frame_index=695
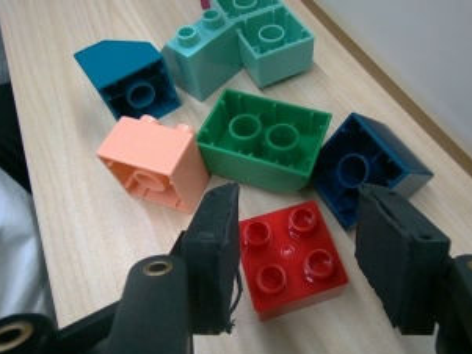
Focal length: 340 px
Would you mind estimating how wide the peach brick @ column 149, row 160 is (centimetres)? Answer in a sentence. A grasp on the peach brick @ column 149, row 160 requires a jaw opening of about 4.3 centimetres.
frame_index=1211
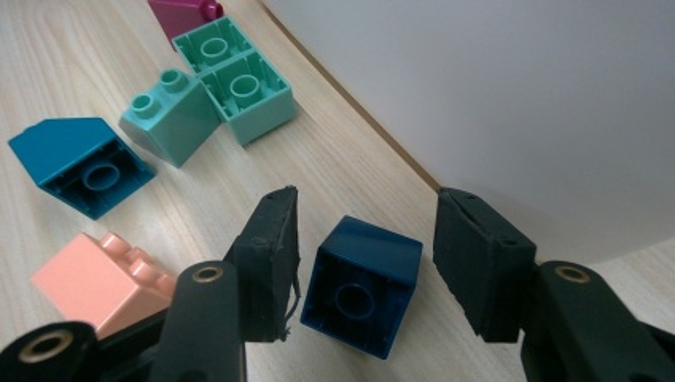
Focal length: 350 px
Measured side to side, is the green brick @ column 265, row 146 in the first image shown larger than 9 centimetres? No
